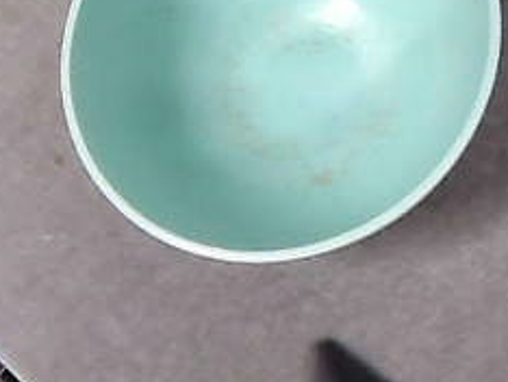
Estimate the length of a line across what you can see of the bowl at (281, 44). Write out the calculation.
Physical span ~ 12.1 cm
Opposite edges: (61, 49), (500, 49)
Span in pixels = 500 - 61 = 439 px
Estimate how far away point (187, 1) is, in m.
0.312
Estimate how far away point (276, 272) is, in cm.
30.3
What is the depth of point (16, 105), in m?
0.349
